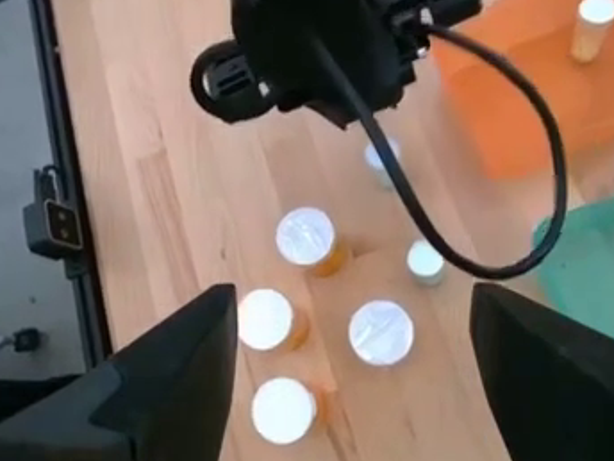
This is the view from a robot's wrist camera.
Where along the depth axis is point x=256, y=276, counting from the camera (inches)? 20.3 in
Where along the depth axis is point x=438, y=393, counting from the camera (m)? 0.456 m
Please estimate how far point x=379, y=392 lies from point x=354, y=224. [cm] 14.0 cm
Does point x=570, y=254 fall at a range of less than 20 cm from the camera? No
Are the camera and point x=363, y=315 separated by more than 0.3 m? Yes
